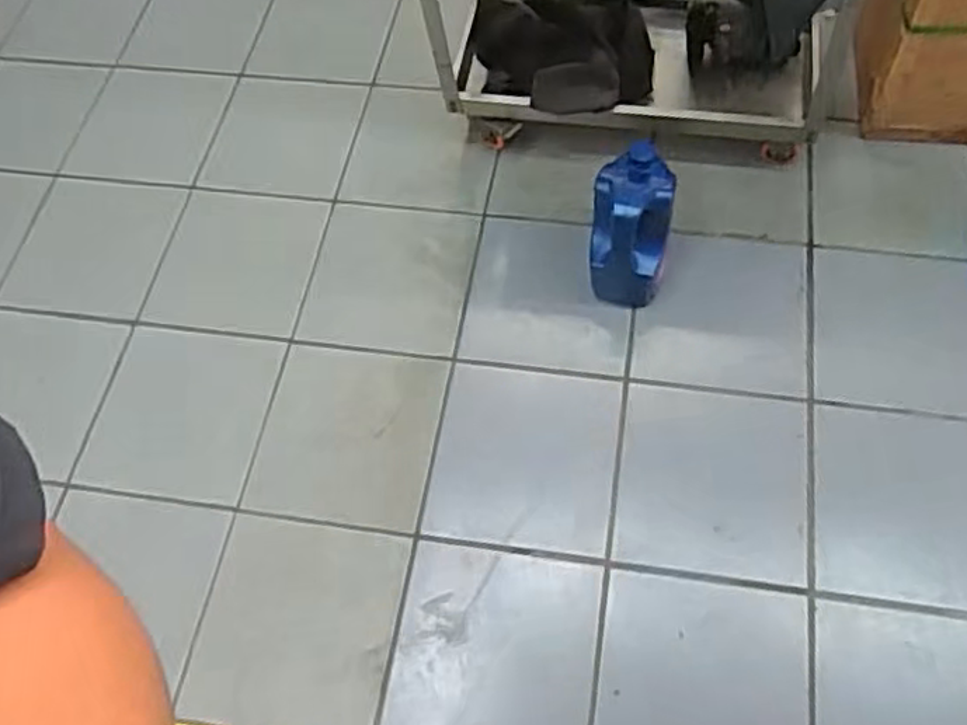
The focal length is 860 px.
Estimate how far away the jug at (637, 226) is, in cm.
151.5
